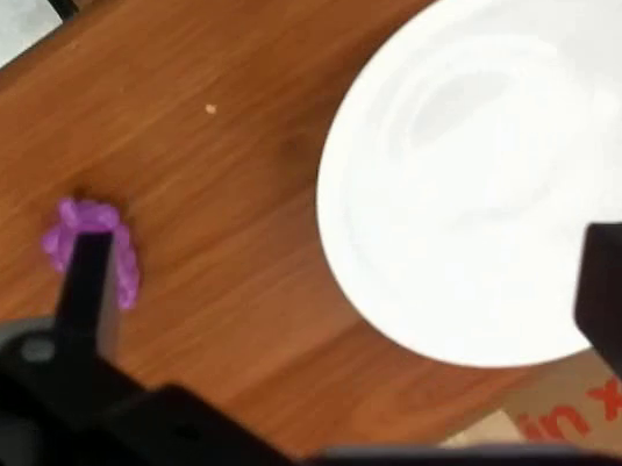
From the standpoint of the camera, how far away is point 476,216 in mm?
497

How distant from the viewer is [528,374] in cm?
57.0

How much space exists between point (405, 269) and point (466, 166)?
6.7 centimetres

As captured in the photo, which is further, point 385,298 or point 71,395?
point 385,298

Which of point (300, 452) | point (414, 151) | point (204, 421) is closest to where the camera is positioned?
point (204, 421)

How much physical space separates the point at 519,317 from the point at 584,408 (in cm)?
12.0

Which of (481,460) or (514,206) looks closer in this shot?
(481,460)

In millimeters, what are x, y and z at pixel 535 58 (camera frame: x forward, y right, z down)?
(459, 116, -92)

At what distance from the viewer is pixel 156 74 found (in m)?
0.427

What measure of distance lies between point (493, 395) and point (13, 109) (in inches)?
13.62

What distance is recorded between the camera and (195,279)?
1.594 ft

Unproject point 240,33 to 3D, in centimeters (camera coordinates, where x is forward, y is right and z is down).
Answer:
(42.6, -3.6, -10.2)

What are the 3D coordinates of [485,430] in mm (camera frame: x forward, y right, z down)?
(576, 109, 125)

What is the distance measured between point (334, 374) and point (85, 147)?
0.209m

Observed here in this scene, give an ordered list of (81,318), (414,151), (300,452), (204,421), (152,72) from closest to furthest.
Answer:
1. (204,421)
2. (81,318)
3. (152,72)
4. (414,151)
5. (300,452)

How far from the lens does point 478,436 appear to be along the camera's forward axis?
0.575 metres

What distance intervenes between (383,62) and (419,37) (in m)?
0.019

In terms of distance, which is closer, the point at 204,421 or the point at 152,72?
the point at 204,421

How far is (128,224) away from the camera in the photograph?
18.22 inches

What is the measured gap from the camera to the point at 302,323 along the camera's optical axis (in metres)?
0.513

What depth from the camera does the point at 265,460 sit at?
0.088 m

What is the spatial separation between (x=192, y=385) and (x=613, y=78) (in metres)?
0.291

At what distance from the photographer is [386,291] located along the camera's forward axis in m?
0.453
